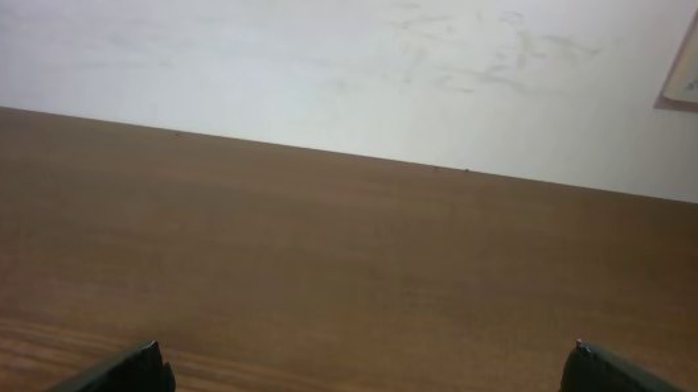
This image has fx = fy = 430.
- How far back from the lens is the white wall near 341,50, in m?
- About 0.560 m from the camera.
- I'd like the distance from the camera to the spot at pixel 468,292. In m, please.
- Its depth is about 0.381 m.
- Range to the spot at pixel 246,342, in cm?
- About 30.9 cm.
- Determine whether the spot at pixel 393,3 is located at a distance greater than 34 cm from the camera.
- Yes
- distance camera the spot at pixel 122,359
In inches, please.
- Roughly 3.2 in from the viewpoint.
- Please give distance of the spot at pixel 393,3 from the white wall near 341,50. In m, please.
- Just about 0.086 m.
